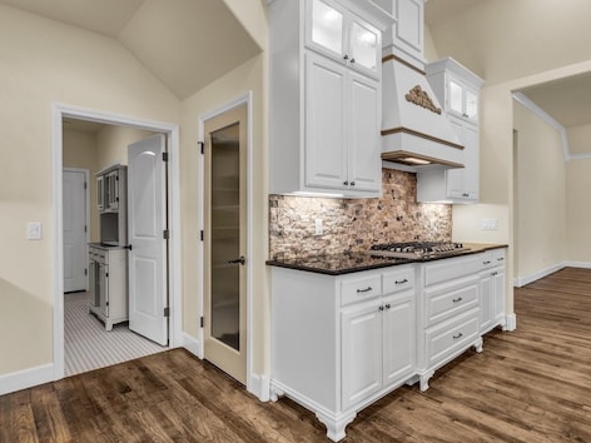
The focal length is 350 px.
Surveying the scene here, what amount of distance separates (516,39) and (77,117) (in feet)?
13.9

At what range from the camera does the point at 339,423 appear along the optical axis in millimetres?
2020

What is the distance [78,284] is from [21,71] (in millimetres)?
4681

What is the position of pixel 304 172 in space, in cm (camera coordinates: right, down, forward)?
(7, -32, 234)

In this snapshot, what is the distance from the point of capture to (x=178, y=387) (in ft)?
9.09

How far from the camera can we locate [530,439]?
191 centimetres

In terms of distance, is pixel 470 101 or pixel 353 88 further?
pixel 470 101

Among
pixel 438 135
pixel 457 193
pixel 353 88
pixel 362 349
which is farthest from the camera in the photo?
pixel 457 193

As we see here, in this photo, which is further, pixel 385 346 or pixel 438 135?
pixel 438 135

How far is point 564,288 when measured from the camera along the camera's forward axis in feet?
19.3

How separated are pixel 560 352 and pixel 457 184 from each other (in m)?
1.91

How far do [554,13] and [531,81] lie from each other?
2.12ft

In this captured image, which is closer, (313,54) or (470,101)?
(313,54)

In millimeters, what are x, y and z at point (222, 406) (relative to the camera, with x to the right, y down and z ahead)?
(-498, 1286, 2463)

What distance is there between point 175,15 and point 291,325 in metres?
2.43

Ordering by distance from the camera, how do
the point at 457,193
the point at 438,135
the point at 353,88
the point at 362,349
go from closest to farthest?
the point at 362,349
the point at 353,88
the point at 438,135
the point at 457,193

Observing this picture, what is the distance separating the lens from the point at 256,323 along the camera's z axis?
8.68 feet

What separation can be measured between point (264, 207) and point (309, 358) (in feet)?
3.56

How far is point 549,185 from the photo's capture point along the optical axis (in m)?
7.26

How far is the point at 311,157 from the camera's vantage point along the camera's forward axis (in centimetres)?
236

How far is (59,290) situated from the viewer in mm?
3027

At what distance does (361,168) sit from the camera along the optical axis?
269 centimetres

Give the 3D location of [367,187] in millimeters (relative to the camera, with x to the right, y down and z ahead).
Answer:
(573, -266, 2742)
